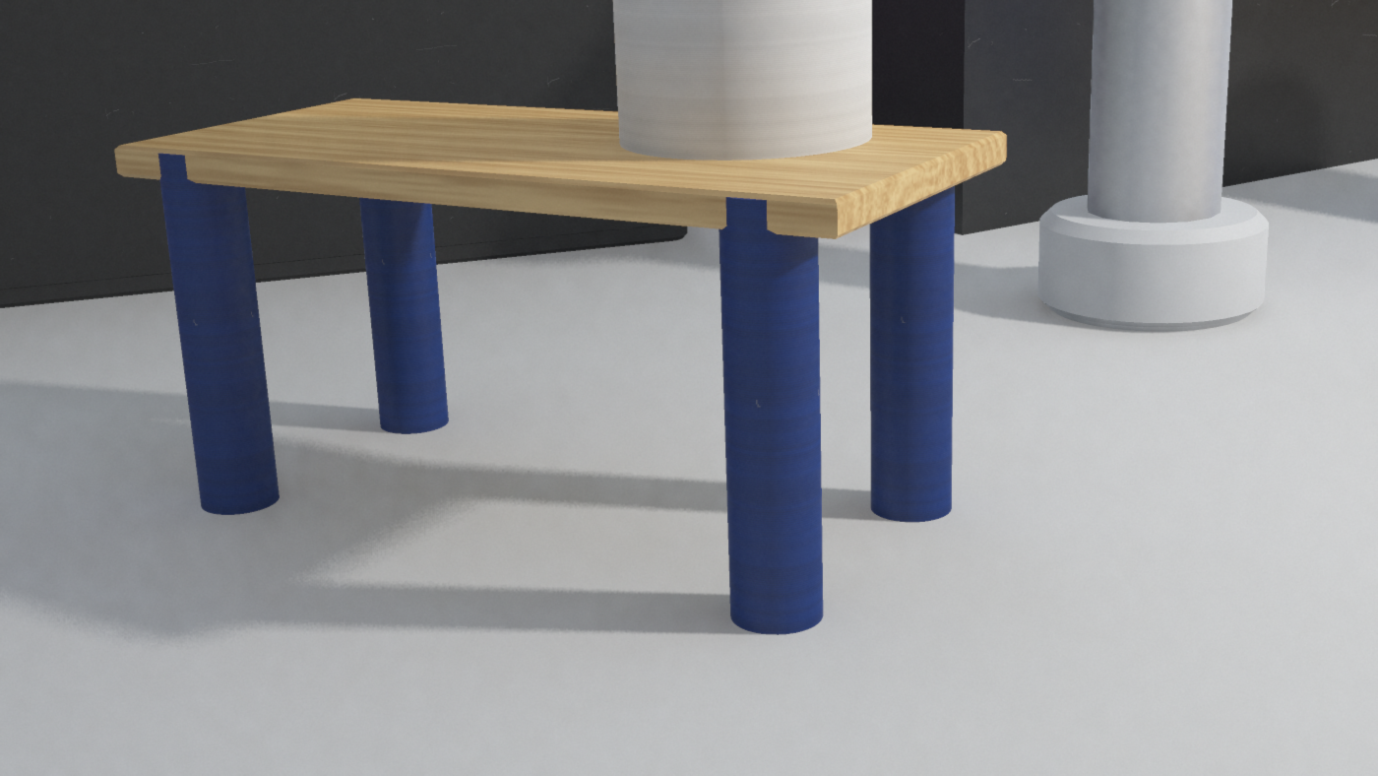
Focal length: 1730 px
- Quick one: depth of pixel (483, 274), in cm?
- 70.8 centimeters
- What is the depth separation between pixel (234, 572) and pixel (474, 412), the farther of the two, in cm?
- 11.5 centimeters
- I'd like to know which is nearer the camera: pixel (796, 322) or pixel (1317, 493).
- Pixel (796, 322)
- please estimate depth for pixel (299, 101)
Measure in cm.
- 67.9 centimeters
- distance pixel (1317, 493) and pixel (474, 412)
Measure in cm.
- 24.4 centimeters
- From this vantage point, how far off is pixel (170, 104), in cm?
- 66.4 centimeters
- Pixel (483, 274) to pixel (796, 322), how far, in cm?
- 37.2 centimeters
